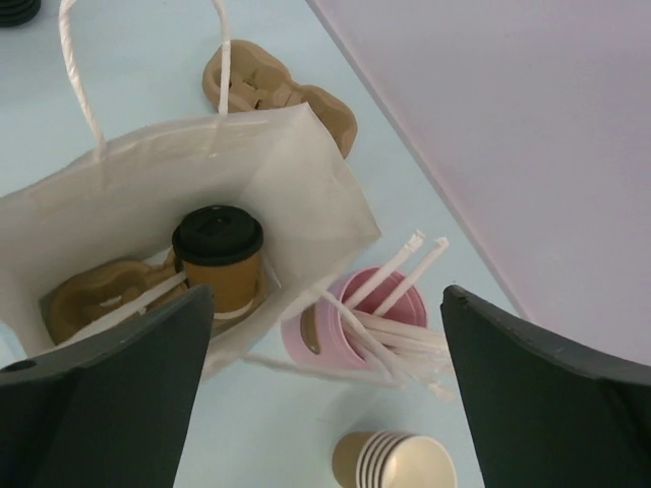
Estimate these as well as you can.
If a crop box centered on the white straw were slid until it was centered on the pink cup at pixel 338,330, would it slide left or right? Right
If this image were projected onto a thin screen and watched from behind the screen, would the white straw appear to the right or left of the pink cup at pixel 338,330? Right
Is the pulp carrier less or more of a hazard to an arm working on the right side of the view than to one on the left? Less
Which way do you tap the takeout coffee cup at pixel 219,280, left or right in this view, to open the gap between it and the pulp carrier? Right
